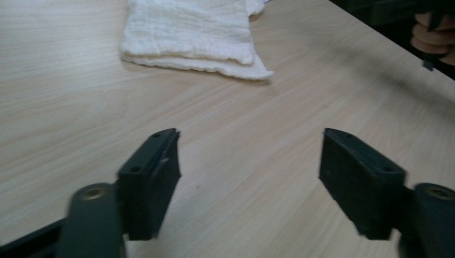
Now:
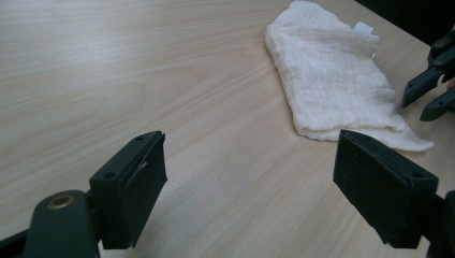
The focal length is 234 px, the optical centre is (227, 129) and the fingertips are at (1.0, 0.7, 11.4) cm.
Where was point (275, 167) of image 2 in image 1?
[256, 173]
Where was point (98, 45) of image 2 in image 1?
[82, 52]
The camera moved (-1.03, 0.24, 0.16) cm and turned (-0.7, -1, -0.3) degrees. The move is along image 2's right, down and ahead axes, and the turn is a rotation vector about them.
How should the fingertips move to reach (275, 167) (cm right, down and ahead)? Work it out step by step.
In image 1: (256, 173)
Lens distortion: small
With the camera's turn undone = (256, 173) rotated by (0.7, 1, 0.3) degrees = (260, 170)
Parallax in x = 260 - 275 = -15 px
Pixels from centre = 260 - 227 = 33 px
Depth = (focal length * move right - pixels from centre * move ahead) / parallax = (234 * (-1.03) - 33 * 0.16) / (-15) = (-241.02 - 5.28) / (-15) = -246.3 / (-15) = 16.4 cm
Right of the camera = (x - centre x) * depth / focal length = (275 - 227) * 16.4 / 234 = 3.4 cm
Down from the camera = (y - centre y) * depth / focal length = (167 - 129) * 16.4 / 234 = 2.7 cm
Offset = (right, down, depth) - fingertips = (3.4, 2.7, 16.4) - (1.0, 0.7, 11.4) = (2.4, 2.0, 5.0) cm
Between the fingers? no
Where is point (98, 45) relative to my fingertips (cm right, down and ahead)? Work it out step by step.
In image 1: (82, 52)
Lens distortion: small
With the camera's turn undone = (82, 52) rotated by (0.7, 1, 0.3) degrees = (87, 49)
Parallax in x = 87 - 98 = -11 px
Pixels from centre = 87 - 227 = -140 px
Depth = (focal length * move right - pixels from centre * move ahead) / parallax = (234 * (-1.03) - (-140) * 0.16) / (-11) = (-241.02 - (-22.4)) / (-11) = -218.62 / (-11) = 19.9 cm
Right of the camera = (x - centre x) * depth / focal length = (98 - 227) * 19.9 / 234 = -11.0 cm
Down from the camera = (y - centre y) * depth / focal length = (45 - 129) * 19.9 / 234 = -7.1 cm
Offset = (right, down, depth) - fingertips = (-11.0, -7.1, 19.9) - (1.0, 0.7, 11.4) = (-12.0, -7.8, 8.5) cm
Between the fingers? no
